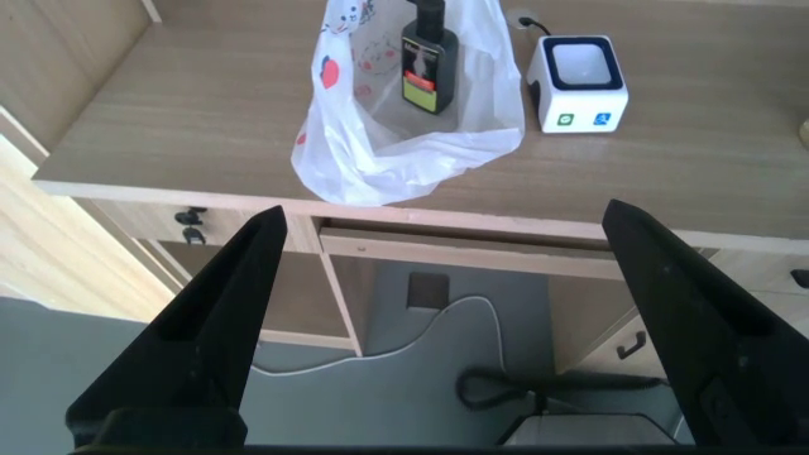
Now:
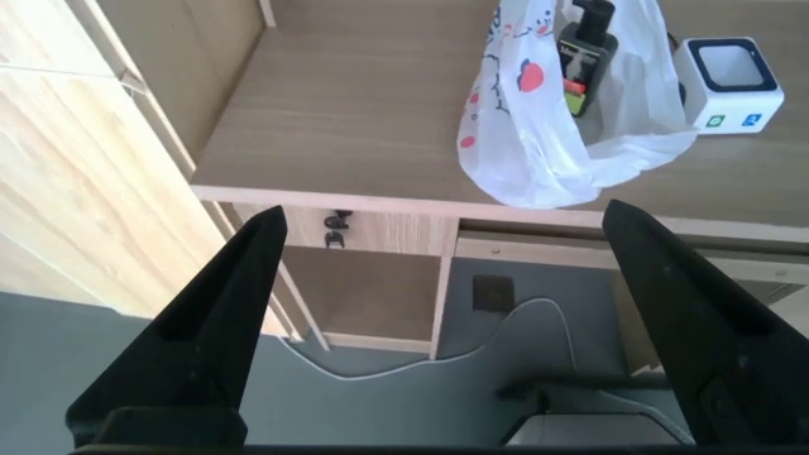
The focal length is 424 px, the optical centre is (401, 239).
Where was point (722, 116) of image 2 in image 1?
[571, 115]
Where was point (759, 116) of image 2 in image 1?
[608, 115]
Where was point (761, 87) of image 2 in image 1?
[607, 86]
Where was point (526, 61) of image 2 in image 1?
[326, 57]
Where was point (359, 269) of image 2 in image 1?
[290, 266]
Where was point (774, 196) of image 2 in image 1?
[612, 195]
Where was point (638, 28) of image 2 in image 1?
[488, 26]
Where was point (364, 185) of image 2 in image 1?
[205, 181]
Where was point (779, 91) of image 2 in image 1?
[624, 90]
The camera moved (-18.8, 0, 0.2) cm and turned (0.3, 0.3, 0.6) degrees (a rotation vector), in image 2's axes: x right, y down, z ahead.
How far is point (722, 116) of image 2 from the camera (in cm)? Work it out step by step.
In image 1: (571, 115)
Lens distortion: small
With the camera's turn undone = (571, 115) rotated by (-0.3, -0.3, -0.6) degrees = (567, 116)
Shift in x = 567 − 722 = -155 px
Pixels from centre = 567 − 401 = 166 px
Depth = (focal length × move right − pixels from centre × move ahead) / shift = (424 × (-18.8) − 166 × 0.2) / (-155) = (-7971.2 − 33.2) / (-155) = -8004.4 / (-155) = 51.6 cm
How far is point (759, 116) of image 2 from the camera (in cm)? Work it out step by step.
In image 1: (608, 115)
Lens distortion: small
With the camera's turn undone = (608, 115) rotated by (-0.3, -0.3, -0.6) degrees = (604, 116)
Shift in x = 604 − 759 = -155 px
Pixels from centre = 604 − 401 = 203 px
Depth = (focal length × move right − pixels from centre × move ahead) / shift = (424 × (-18.8) − 203 × 0.2) / (-155) = (-7971.2 − 40.6) / (-155) = -8011.8 / (-155) = 51.7 cm
